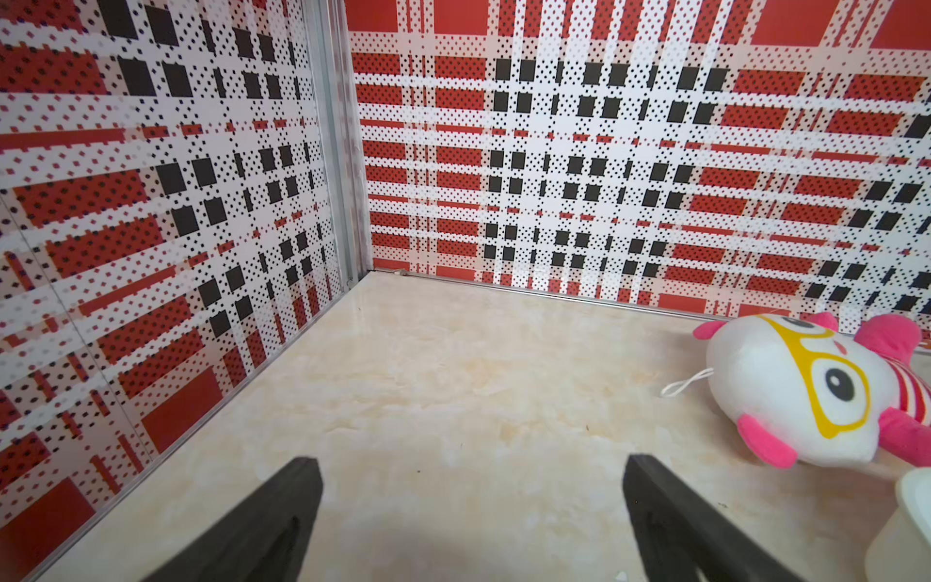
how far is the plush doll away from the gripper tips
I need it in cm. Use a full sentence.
Right now, the plush doll is 29.4 cm from the gripper tips.
